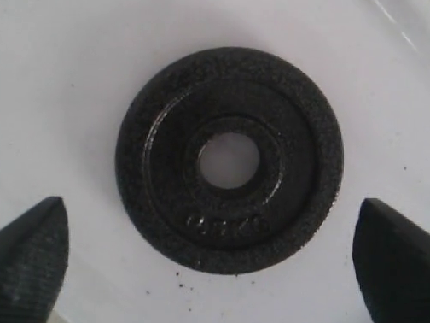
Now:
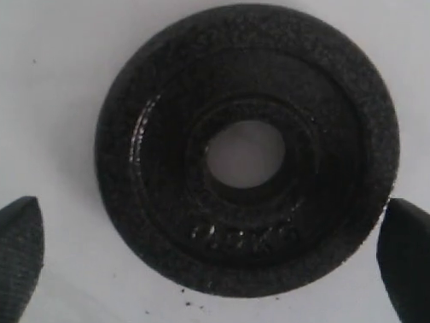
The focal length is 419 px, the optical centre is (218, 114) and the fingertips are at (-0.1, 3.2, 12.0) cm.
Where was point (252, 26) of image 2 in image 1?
[236, 63]
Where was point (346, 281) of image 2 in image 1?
[306, 262]
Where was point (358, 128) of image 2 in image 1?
[312, 140]
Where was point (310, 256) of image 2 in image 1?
[277, 241]
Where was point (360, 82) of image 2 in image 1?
[313, 106]
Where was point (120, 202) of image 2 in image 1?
[134, 193]
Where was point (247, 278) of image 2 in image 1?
[228, 258]
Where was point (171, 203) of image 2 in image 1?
[171, 197]
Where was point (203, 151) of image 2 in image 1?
[197, 154]
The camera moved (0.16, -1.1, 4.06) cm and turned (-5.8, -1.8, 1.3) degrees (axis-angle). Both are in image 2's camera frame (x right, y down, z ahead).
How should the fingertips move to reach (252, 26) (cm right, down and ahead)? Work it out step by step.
In image 1: (236, 63)
Lens distortion: small
Without the rotation = (236, 63) rotated by (5.8, 1.8, -1.3) degrees = (248, 19)
Shift in y = 19 − 26 = -7 px, too small to triangulate
Depth by eye ≈ 11.3 cm
Right of the camera = (x − centre x) × depth / focal length = (252 − 218) × 11.3 / 419 = 0.9 cm
Down from the camera = (y − centre y) × depth / focal length = (26 − 114) × 11.3 / 419 = -2.4 cm
From the fingertips = (right, down, depth) − fingertips = (0.9, -2.4, 11.3) − (-0.1, 3.2, 12.0) = (1.0, -5.6, -0.7) cm
Between the fingers? no
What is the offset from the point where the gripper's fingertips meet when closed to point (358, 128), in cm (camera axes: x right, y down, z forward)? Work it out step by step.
In image 1: (312, 140)
Lens distortion: small
Without the rotation = (312, 140) rotated by (5.8, 1.8, -1.3) degrees = (326, 95)
Shift in y = 95 − 128 = -33 px
Pixels from centre = 95 − 114 = -19 px
Depth = (focal length × move down − pixels from centre × move ahead) / shift = (419 × (-1.1) − (-19) × 4.06) / (-33) = (-460.9 − (-77.14)) / (-33) = -383.76 / (-33) = 11.6 cm
Right of the camera = (x − centre x) × depth / focal length = (358 − 218) × 11.6 / 419 = 3.9 cm
Down from the camera = (y − centre y) × depth / focal length = (128 − 114) × 11.6 / 419 = 0.4 cm
From the fingertips = (right, down, depth) − fingertips = (3.9, 0.4, 11.6) − (-0.1, 3.2, 12.0) = (4.0, -2.8, -0.4) cm
Between the fingers? no
